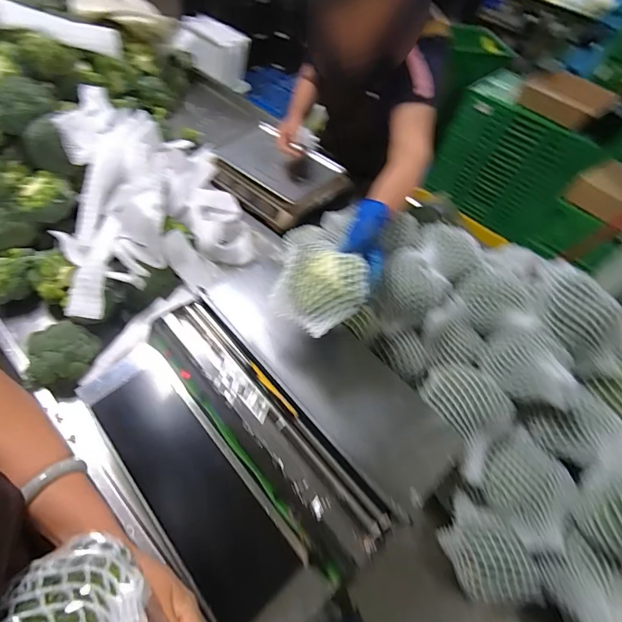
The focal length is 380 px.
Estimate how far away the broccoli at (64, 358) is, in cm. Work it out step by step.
Edge pixels: (26, 347), (103, 347)
True size ≈ 15.0 cm
Size in pixels = 103 - 26 = 77 px
Distance from the camera = focal length × true size / size in pixels = 380 × 15.0 / 77 = 74.0 cm
